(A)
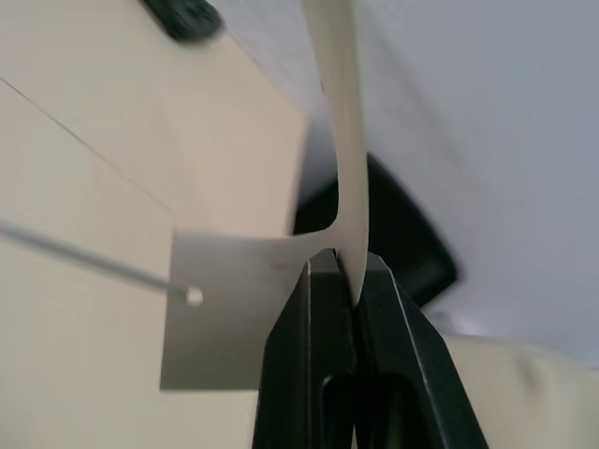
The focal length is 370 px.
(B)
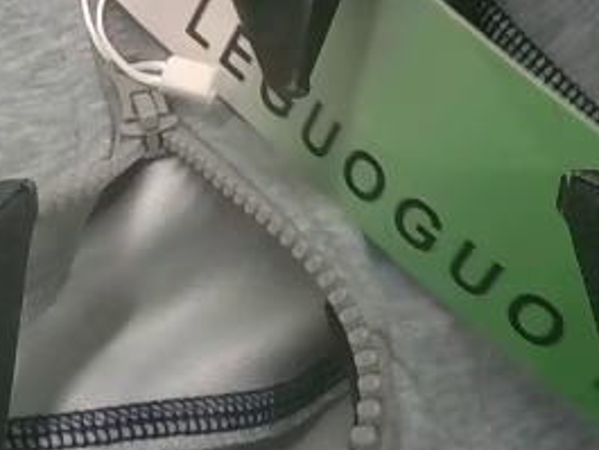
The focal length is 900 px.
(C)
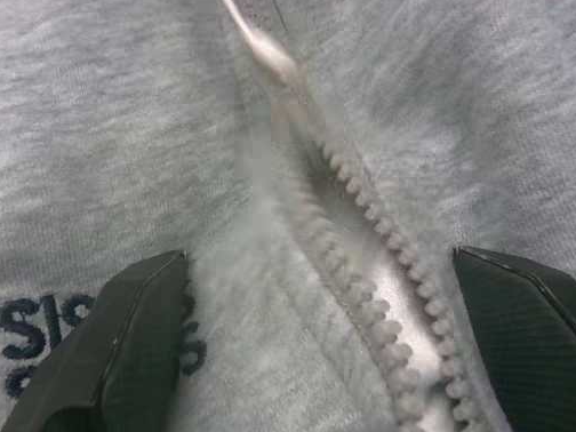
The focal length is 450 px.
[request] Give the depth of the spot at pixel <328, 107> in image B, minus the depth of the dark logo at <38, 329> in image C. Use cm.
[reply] 7.0 centimeters
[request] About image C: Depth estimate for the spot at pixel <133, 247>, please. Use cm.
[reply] 9.7 centimeters
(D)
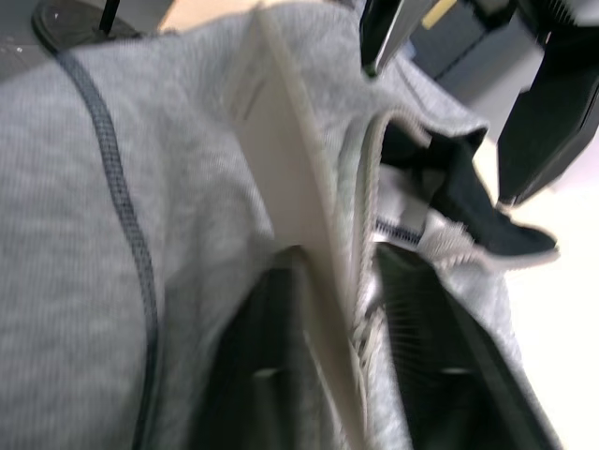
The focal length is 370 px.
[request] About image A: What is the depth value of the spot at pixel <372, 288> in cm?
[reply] 7.1 centimeters
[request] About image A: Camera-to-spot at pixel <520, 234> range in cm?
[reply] 80.4 centimeters
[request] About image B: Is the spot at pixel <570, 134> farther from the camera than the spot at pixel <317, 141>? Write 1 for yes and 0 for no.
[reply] 0
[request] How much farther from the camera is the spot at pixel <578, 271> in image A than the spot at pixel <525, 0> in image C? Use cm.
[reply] 72.6 centimeters
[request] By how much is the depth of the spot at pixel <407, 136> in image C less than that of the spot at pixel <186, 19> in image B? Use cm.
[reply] 6.8 centimeters
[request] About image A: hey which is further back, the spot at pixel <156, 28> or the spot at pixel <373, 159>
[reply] the spot at pixel <373, 159>
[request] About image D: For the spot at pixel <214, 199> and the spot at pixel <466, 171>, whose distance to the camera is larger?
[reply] the spot at pixel <466, 171>
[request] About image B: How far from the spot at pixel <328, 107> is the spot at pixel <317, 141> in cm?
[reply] 0.8 centimeters
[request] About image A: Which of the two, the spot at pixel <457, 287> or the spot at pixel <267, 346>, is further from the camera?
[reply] the spot at pixel <457, 287>
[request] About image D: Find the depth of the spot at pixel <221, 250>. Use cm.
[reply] 11.0 centimeters
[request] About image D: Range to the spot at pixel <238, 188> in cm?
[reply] 12.9 centimeters
